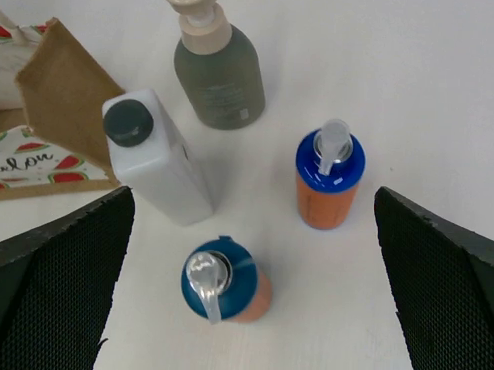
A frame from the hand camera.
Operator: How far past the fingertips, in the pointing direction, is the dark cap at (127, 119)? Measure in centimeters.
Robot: 11.8 centimeters ahead.
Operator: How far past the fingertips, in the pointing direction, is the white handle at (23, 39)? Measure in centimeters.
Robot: 25.4 centimeters ahead.
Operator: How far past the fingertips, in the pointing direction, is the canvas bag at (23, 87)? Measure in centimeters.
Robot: 18.2 centimeters ahead.
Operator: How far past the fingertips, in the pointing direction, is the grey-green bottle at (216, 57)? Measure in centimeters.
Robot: 21.3 centimeters ahead.
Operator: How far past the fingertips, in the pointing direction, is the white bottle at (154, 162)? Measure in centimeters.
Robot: 9.6 centimeters ahead.
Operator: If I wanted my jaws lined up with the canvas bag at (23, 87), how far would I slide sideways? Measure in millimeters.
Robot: For the canvas bag at (23, 87): 212 millimeters left.
